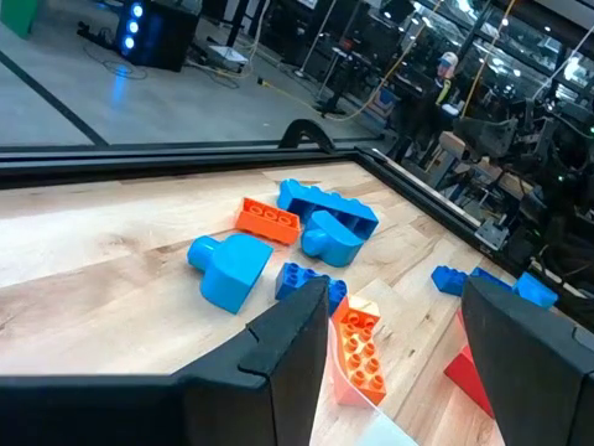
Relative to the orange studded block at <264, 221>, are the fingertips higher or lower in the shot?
In the shot, the fingertips appear lower than the orange studded block at <264, 221>.
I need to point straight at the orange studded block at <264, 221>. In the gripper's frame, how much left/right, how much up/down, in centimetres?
The gripper should go 9.6 cm to the left and 6.5 cm down.
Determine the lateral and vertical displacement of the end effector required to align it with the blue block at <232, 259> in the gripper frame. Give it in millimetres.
Aligning the claw with the blue block at <232, 259> in gripper coordinates takes 100 mm to the left and 63 mm down.
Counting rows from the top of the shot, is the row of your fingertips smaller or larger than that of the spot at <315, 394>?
The row number is smaller for the fingertips.
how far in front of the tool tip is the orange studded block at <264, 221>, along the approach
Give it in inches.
Something like 9.7 in.
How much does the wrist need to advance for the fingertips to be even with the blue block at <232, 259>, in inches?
Estimated 6.4 in.
